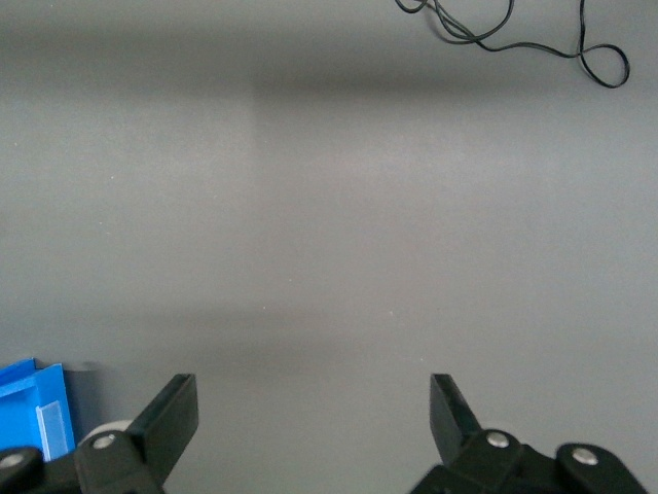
**Question:** What distance is the spot at (204,276) from the camera at? Use mm.
**Answer:** 598

**Question:** What distance is the spot at (532,473) from the camera at? Use mm.
**Answer:** 97

**Question:** What distance is the spot at (87,475) from the camera at? Use mm.
**Answer:** 94

**Question:** What distance is the spot at (224,176) from the camera at? Use mm.
**Answer:** 577

**Question:** What distance is the spot at (516,206) from the camera at? Use mm.
**Answer:** 573

